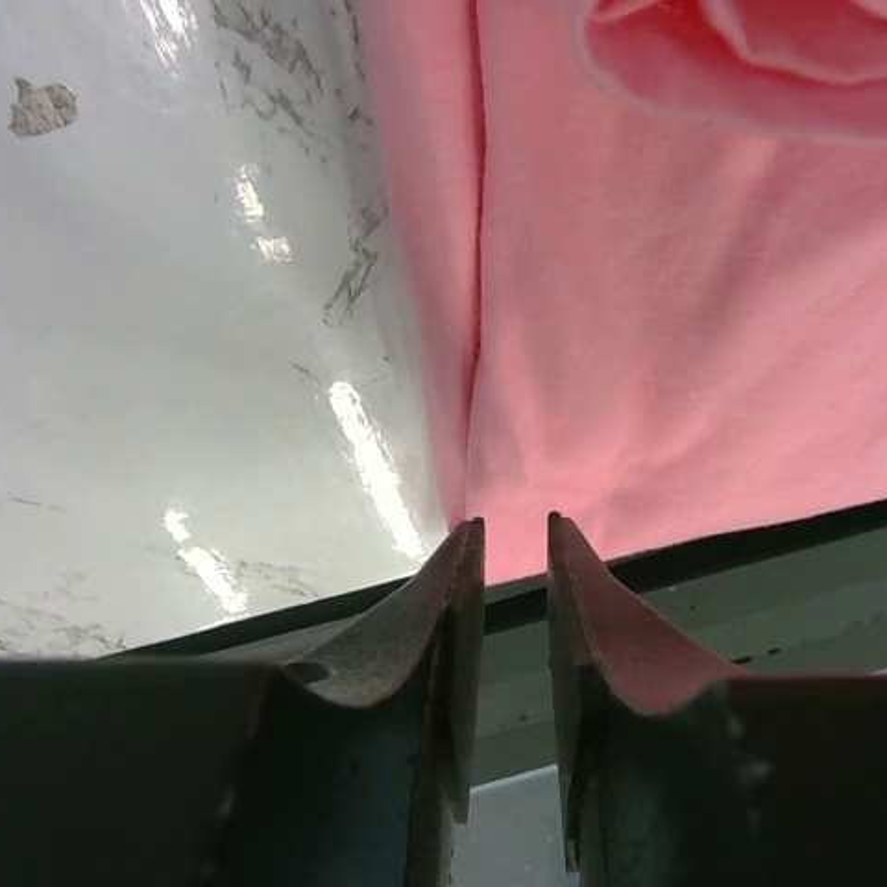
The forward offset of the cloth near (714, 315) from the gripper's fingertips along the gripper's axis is 0.034 meters.
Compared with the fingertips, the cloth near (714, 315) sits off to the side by 0.041 meters to the right.
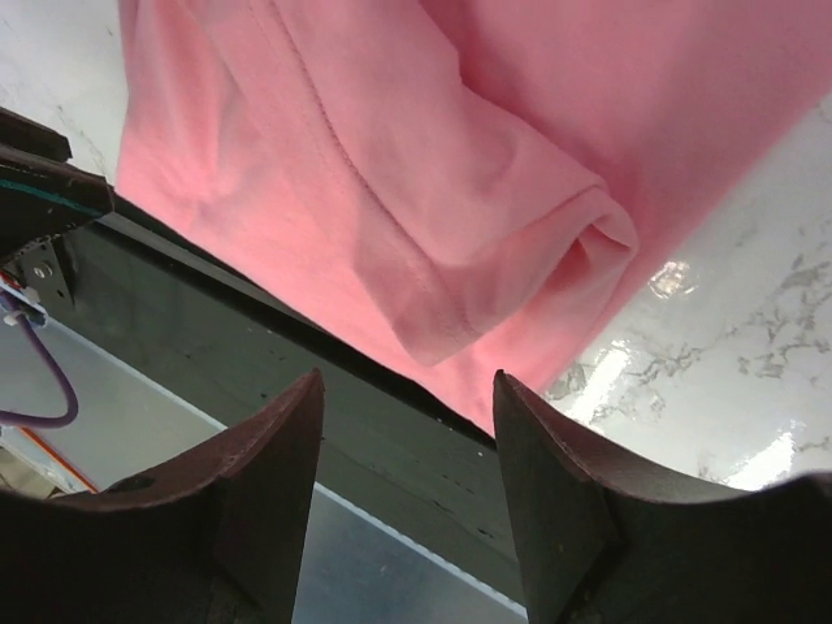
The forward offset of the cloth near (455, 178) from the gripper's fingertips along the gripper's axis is 0.033 meters.
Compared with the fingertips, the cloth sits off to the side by 0.013 meters to the right.
